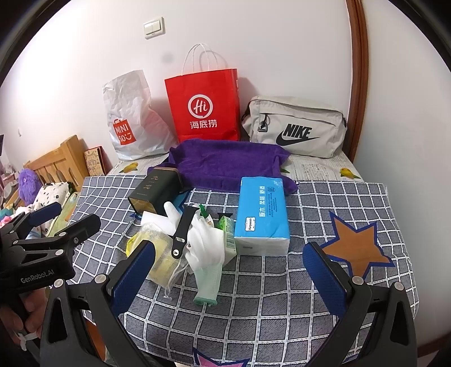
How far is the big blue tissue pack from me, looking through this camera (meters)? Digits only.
0.259
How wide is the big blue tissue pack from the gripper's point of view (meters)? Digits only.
0.084
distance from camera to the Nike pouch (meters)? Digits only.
0.488
